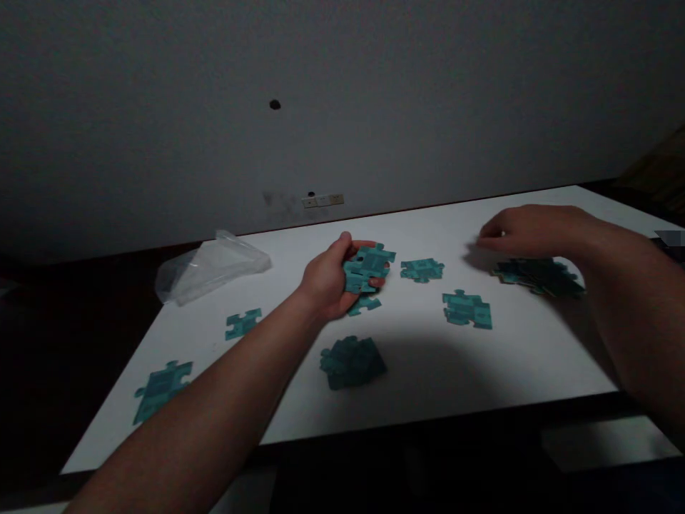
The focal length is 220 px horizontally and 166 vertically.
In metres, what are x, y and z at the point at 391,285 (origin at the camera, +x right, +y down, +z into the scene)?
(0.077, 0.059, 0.345)

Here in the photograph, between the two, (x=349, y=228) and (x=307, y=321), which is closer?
(x=307, y=321)

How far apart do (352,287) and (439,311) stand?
0.426 feet

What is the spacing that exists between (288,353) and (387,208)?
53.82 inches

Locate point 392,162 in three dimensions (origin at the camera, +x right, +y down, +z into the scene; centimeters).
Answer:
(28.6, -71.9, 124.2)

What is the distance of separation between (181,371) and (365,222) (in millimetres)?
436

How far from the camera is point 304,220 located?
1439 mm

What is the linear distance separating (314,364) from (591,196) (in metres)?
0.654

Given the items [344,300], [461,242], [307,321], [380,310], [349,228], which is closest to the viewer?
[307,321]

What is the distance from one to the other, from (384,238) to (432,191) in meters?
1.190

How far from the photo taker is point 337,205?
1.406 meters

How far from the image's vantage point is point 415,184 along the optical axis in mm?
1332

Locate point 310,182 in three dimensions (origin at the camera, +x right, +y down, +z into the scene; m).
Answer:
(-0.182, -0.564, 1.260)

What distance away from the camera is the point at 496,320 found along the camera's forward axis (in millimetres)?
274

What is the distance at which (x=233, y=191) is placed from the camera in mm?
1255

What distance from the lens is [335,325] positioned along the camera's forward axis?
0.307 metres

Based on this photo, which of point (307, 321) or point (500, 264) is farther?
point (500, 264)

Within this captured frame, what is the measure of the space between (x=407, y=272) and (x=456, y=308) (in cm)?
9.9

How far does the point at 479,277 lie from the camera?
329mm

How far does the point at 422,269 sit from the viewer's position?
0.352 meters

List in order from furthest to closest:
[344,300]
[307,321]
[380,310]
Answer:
1. [380,310]
2. [344,300]
3. [307,321]

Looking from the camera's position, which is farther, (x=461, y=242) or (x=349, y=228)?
(x=349, y=228)

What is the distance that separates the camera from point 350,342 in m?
0.282
